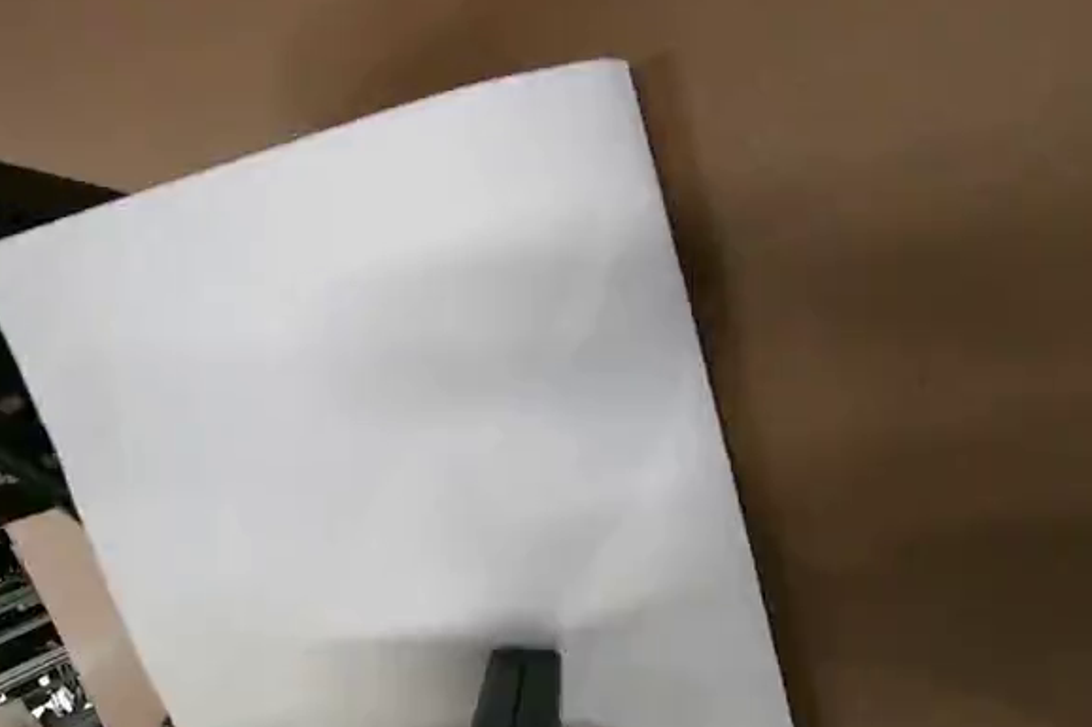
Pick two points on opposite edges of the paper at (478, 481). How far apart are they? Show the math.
True size ≈ 13.2 cm
Edges: (107, 575), (717, 421)
Apparent size = sqrt((717 - 107)^2 + (575 - 421)^2) = 629 px
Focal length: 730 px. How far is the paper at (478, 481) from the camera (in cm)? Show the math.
Distance = focal length * true size / apparent size = 730 * 13.2 / 629 = 15.3 cm
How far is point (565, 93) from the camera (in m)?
0.133
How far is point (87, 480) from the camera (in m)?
0.147
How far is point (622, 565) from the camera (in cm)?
15.2
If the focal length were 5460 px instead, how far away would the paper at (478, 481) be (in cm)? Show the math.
Distance = focal length * true size / apparent size = 5460 * 13.2 / 629 = 114.6 cm
